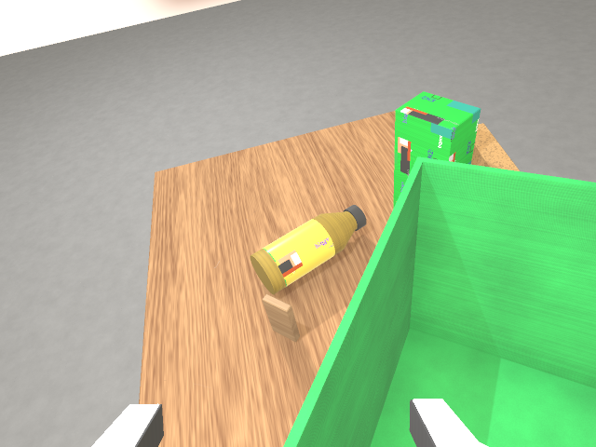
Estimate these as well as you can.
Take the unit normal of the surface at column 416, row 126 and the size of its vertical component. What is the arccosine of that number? around 90 deg
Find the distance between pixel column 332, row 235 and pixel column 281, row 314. around 11.7 centimetres
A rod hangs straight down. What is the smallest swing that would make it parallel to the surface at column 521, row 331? around 0 deg
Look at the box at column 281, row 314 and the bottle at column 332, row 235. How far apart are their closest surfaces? around 2.9 centimetres
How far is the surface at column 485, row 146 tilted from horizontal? around 0 deg
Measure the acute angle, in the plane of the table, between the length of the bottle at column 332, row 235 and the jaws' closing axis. around 33 deg
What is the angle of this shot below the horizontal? around 43 deg
